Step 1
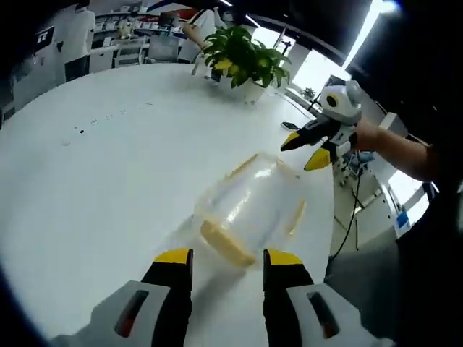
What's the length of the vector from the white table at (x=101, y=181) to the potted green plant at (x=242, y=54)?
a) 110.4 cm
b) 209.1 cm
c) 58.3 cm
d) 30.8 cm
c)
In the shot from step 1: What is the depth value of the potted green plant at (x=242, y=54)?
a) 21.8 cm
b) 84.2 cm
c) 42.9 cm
c)
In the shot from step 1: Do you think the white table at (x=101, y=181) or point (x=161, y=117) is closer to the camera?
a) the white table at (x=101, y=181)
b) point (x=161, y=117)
a)
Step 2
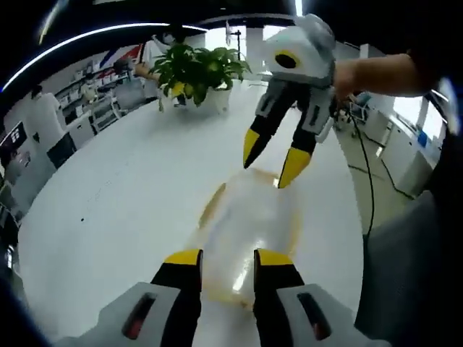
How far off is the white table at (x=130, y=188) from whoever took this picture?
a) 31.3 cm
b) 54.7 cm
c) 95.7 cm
a)
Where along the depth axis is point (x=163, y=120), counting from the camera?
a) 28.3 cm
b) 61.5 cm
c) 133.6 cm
b)
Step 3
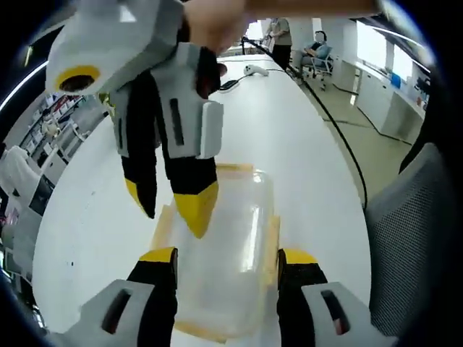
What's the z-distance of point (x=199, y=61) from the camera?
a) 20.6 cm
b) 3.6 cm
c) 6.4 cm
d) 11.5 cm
c)
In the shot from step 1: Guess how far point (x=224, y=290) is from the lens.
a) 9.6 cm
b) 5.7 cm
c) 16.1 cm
c)
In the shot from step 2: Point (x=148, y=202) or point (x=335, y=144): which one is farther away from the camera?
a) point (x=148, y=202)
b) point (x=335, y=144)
b)
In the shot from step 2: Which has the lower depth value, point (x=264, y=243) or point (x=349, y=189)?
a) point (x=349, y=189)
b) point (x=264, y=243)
b)
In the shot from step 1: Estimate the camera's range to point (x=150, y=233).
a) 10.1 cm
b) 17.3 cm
b)
